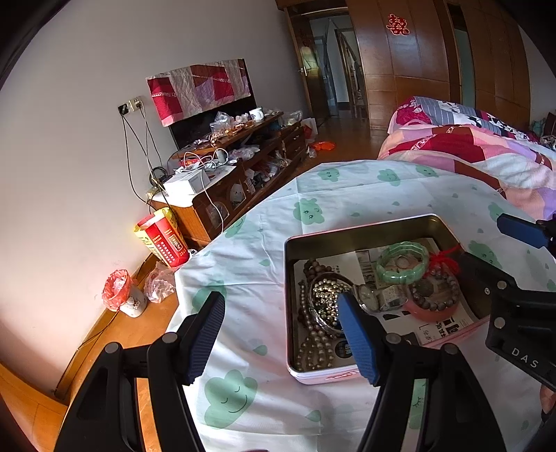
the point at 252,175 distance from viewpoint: 1.421m
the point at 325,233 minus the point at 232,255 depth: -0.057m
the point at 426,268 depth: 0.186m
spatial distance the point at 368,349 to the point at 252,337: 0.150m
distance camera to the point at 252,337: 0.196m
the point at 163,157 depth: 1.167m
